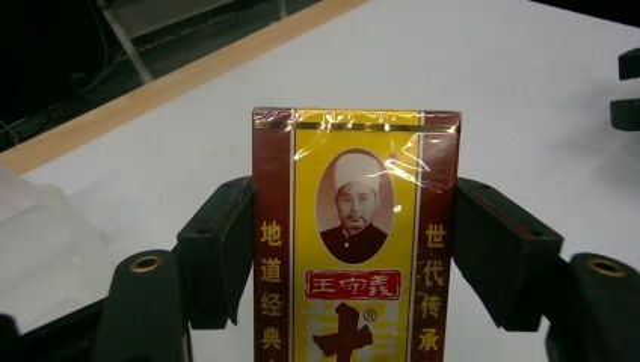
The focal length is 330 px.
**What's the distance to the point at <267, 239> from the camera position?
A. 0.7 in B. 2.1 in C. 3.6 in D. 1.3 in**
C

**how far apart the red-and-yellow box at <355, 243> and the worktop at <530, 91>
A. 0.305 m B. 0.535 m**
A

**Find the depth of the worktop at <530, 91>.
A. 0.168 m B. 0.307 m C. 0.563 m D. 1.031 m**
B

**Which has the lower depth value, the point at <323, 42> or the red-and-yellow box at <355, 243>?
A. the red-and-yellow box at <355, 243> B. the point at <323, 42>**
A

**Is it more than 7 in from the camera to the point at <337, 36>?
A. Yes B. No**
A

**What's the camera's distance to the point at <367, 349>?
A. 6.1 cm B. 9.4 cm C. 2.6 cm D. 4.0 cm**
B

